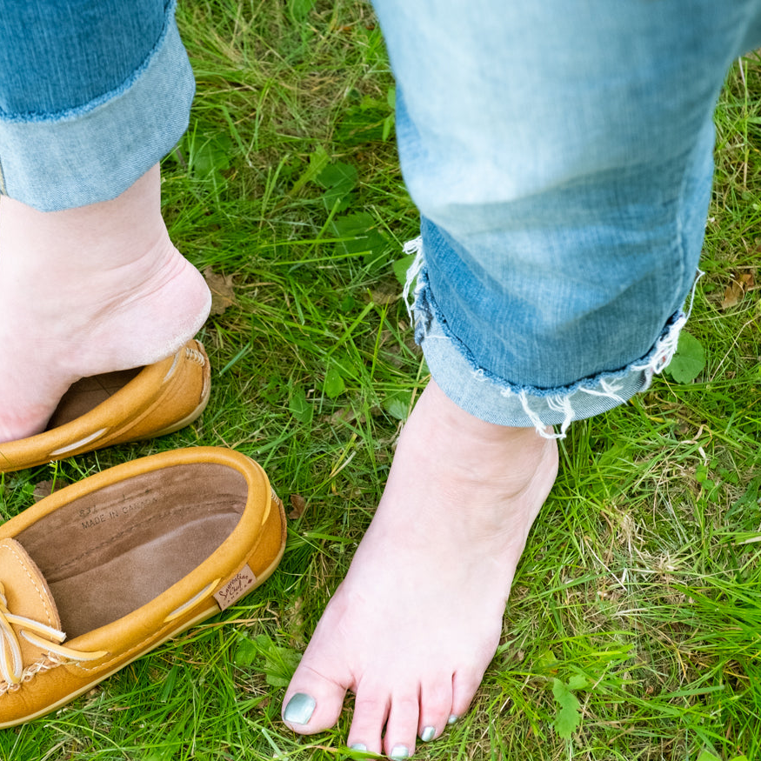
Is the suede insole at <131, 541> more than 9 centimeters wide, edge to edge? No.
